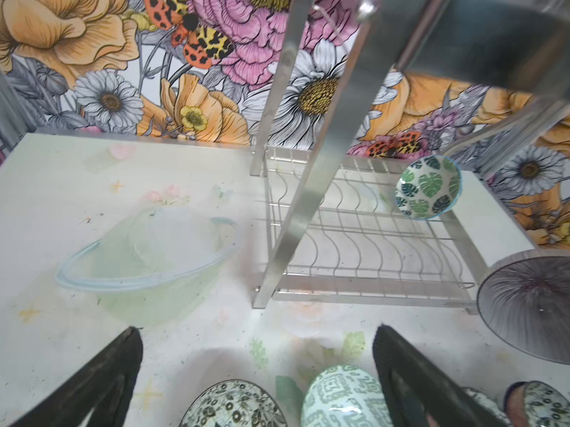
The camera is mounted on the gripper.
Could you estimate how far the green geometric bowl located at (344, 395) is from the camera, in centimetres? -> Somewhere near 32 cm.
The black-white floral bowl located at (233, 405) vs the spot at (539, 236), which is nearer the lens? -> It's the black-white floral bowl located at (233, 405).
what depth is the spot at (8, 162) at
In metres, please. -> 0.39 m from the camera.
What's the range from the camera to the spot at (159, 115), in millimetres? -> Close to 504 mm.
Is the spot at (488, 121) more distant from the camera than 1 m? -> nope
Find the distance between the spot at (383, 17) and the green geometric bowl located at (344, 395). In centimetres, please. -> About 36 cm apart.
